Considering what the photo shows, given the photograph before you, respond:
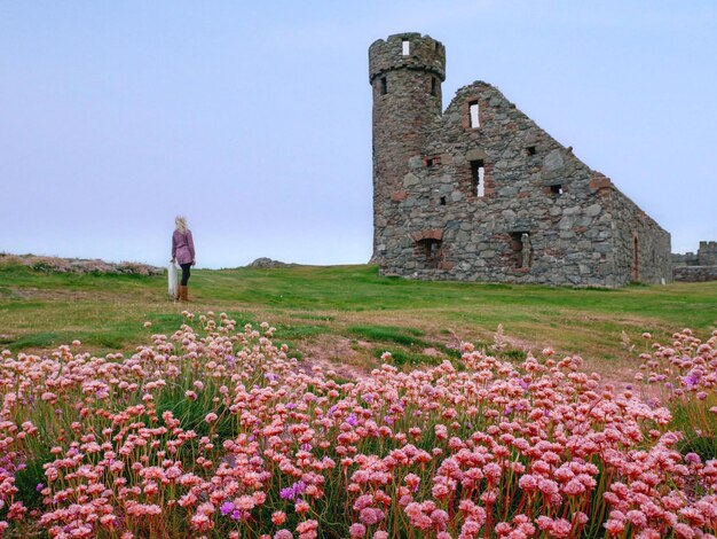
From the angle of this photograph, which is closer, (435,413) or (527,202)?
(435,413)

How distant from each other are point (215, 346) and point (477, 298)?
1781cm

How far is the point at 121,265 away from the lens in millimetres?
24078

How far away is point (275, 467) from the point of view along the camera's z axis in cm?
399

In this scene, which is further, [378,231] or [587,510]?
[378,231]

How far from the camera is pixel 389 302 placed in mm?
21344

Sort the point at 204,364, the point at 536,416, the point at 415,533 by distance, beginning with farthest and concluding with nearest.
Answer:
1. the point at 204,364
2. the point at 536,416
3. the point at 415,533

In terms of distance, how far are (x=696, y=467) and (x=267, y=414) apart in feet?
9.71

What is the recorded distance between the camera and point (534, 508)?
347 centimetres

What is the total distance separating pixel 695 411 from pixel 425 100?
3106 centimetres

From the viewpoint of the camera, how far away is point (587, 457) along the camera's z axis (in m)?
3.84

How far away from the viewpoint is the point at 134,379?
5641mm

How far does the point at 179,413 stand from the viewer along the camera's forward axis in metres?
4.99

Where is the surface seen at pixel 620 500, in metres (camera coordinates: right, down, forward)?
(1.22, 1.08, 2.84)

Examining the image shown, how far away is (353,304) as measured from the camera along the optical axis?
20516 mm

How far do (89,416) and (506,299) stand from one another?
65.0ft

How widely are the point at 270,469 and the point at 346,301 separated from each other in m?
17.6

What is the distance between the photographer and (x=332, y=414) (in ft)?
14.3

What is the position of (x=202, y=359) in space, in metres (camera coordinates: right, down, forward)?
(-1.66, 0.95, 6.42)

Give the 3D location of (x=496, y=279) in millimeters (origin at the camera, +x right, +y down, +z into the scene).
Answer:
(6422, 453, 28219)

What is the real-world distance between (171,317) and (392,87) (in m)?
25.3

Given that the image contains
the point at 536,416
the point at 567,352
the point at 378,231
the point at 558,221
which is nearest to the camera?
the point at 536,416

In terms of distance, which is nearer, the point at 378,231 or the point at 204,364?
the point at 204,364
